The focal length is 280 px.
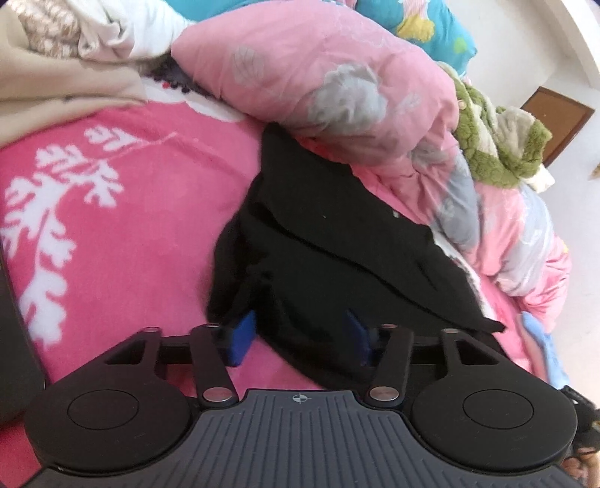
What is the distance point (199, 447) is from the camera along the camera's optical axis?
43 millimetres

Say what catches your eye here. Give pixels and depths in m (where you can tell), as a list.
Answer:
- quilt (330, 83): 0.282 m
- black garment (338, 240)

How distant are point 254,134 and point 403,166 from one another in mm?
268

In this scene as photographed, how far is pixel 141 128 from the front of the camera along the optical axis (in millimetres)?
192

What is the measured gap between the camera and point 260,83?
27.9 cm

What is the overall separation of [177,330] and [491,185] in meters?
0.573

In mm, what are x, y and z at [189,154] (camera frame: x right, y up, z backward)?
(-92, 76, -210)

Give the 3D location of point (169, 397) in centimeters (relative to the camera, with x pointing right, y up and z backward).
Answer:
(-3.2, -3.6, -5.6)

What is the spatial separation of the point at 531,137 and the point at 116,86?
0.625 metres

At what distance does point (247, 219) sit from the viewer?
0.194m

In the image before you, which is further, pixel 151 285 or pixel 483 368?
pixel 151 285

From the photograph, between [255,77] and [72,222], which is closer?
[72,222]

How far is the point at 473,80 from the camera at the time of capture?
190.0 cm

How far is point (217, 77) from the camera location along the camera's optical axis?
276 mm

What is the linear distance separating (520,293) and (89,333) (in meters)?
0.942

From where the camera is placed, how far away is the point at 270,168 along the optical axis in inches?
10.51

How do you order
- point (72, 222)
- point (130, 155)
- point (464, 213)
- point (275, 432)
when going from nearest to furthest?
point (275, 432) < point (72, 222) < point (130, 155) < point (464, 213)

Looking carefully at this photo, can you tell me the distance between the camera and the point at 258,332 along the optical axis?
0.465 ft
